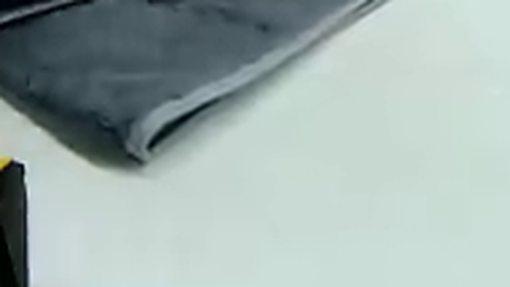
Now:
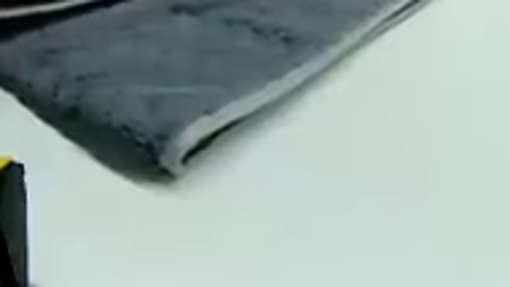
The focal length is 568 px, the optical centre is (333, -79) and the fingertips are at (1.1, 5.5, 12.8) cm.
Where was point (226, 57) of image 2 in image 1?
[198, 44]
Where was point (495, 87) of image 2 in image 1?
[473, 68]
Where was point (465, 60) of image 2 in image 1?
[443, 43]
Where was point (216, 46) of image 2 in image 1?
[188, 34]
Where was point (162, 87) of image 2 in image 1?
[130, 73]
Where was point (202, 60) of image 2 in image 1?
[173, 47]
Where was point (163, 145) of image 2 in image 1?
[128, 129]
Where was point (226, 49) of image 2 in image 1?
[198, 36]
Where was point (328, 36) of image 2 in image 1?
[304, 21]
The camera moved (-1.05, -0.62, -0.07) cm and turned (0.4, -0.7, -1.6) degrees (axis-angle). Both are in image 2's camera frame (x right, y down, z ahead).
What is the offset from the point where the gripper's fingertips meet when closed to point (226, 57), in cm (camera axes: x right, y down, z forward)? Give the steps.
In image 1: (198, 44)
Lens distortion: small
Without the rotation = (198, 44) rotated by (-0.4, 0.7, 1.6) degrees = (202, 44)
Shift in x = 202 - 226 = -24 px
Pixels from centre = 202 - 333 = -131 px
Depth = (focal length * move right - pixels from centre * move ahead) / shift = (568 * (-1.05) - (-131) * (-0.07)) / (-24) = (-596.4 - 9.17) / (-24) = -605.57 / (-24) = 25.2 cm
Right of the camera ≈ -4.9 cm
Down from the camera ≈ 6.2 cm
From the fingertips = (right, down, depth) - fingertips = (-4.9, 6.2, 25.2) - (1.1, 5.5, 12.8) = (-6.0, 0.7, 12.4) cm
Between the fingers? no
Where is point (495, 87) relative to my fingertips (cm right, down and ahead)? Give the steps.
In image 1: (473, 68)
Lens distortion: too large to triangulate
Depth ≈ 26.1 cm
Right of the camera ≈ 7.9 cm
Down from the camera ≈ 8.1 cm
From the fingertips = (right, down, depth) - fingertips = (7.9, 8.1, 26.1) - (1.1, 5.5, 12.8) = (6.8, 2.6, 13.3) cm
Between the fingers? no
